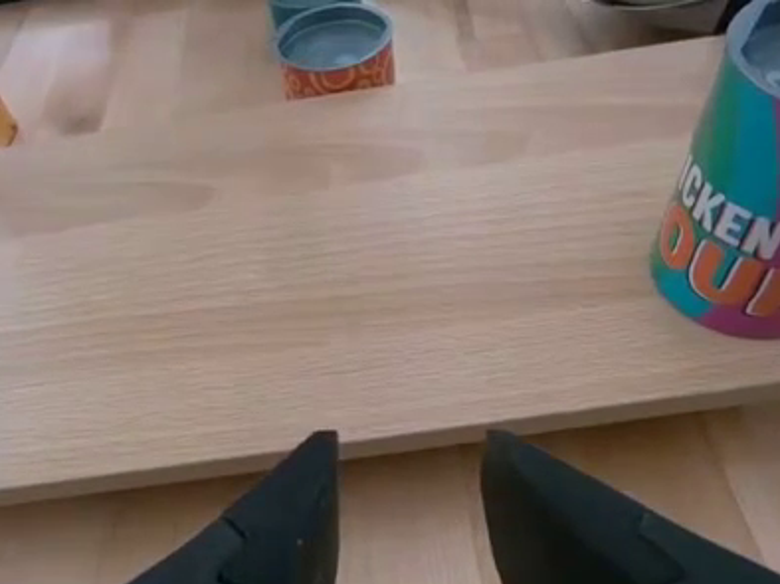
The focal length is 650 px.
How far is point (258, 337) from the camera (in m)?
0.24
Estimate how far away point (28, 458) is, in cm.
22.0
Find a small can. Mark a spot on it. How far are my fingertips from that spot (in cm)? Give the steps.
Where the fingertips would meet: at (422, 469), depth ≈ 10.9 cm
Small can: at (335, 52), depth ≈ 33.6 cm
Forward = object depth - fingertip depth = 33.6 - 10.9 = 22.7 cm
Right of the fingertips ≈ -2.3 cm
Down from the fingertips ≈ -18.0 cm
Straight-line distance = sqrt(forward^2 + right^2 + down^2) = sqrt(22.7^2 + (-2.3)^2 + (-18.0)^2) = 29.1 cm
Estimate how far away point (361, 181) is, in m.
0.29
